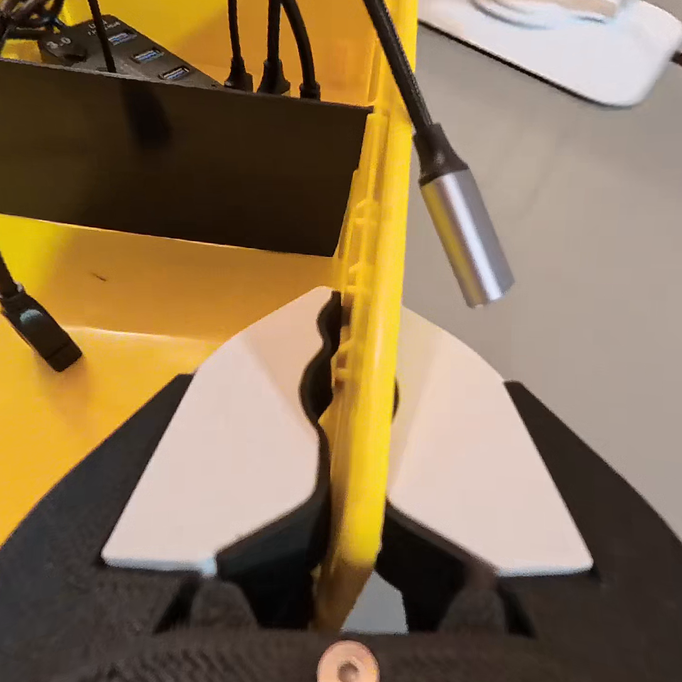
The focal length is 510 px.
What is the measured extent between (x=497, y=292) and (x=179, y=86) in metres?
0.119

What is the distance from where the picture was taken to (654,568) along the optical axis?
0.065 metres

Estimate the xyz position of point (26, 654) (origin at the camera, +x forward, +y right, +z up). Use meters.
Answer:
(0.057, -0.034, -0.034)

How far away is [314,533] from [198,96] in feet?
0.472

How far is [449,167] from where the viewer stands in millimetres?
116

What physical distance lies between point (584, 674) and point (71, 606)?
0.187 feet

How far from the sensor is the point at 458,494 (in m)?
0.075

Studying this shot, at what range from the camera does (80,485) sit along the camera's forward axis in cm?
7.5

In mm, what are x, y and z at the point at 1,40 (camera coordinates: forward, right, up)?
(216, -145, 129)

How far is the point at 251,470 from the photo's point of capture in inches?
3.08

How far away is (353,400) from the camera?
9.0 centimetres

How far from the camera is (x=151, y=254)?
0.708 feet

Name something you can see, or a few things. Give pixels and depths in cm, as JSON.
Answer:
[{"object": "black divider", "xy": [114, 153], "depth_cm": 18.4}, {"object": "grey table", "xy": [662, 440], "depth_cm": 19.7}, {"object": "black usb hub", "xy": [140, 58], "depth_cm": 24.6}, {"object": "silver plug", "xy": [466, 238], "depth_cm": 11.7}]

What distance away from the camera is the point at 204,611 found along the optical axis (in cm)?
6.0
